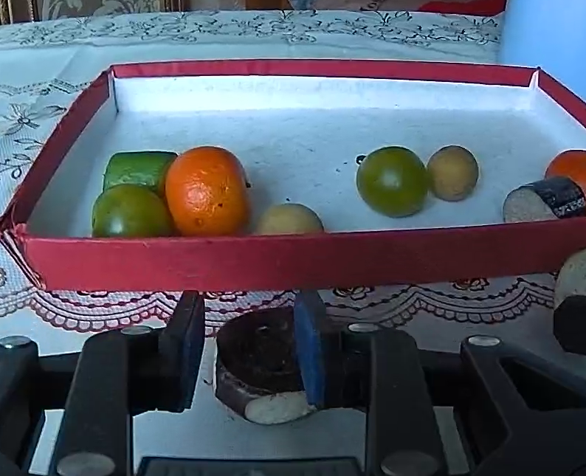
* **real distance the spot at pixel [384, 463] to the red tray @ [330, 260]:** 14.8 cm
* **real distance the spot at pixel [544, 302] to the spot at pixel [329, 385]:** 15.6 cm
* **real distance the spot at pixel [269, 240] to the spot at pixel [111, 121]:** 19.1 cm
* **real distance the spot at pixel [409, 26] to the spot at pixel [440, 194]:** 40.0 cm
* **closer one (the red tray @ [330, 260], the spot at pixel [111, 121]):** the red tray @ [330, 260]
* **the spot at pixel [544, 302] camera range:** 22.1 cm
